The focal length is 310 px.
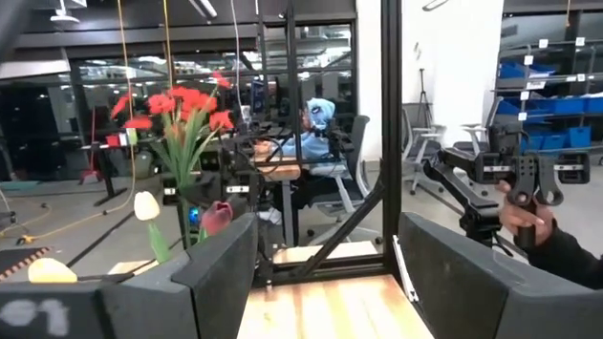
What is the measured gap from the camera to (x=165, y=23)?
4370mm

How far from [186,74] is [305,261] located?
14.583 feet

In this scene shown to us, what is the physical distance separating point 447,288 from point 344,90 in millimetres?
5014

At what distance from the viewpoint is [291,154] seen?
223.1cm

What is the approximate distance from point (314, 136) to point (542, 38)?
14.098ft

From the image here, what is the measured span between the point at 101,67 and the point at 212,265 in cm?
548.8

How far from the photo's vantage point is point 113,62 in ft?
14.714

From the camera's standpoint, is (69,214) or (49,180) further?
(49,180)

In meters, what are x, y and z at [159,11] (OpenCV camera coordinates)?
(-2.016, -2.232, 4.375)

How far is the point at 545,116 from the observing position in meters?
4.466

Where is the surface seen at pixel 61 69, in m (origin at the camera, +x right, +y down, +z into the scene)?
(-3.514, -1.469, 4.514)

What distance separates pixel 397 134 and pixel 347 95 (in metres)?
4.362

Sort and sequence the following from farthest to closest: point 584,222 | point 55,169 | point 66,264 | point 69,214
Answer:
1. point 55,169
2. point 69,214
3. point 584,222
4. point 66,264

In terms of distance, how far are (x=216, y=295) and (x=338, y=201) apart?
7.360 ft

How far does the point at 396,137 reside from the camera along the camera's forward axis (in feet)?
2.304

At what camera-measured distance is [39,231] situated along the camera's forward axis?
325.4 cm

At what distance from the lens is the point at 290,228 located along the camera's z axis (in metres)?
2.252

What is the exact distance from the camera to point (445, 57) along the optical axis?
4.196 metres

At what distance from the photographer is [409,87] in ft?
14.563

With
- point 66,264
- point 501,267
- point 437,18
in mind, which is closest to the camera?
point 501,267

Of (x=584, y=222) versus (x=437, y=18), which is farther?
(x=437, y=18)

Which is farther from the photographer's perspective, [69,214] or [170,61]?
[170,61]

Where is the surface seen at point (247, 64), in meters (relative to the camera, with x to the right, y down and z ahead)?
(-0.758, -1.487, 4.394)
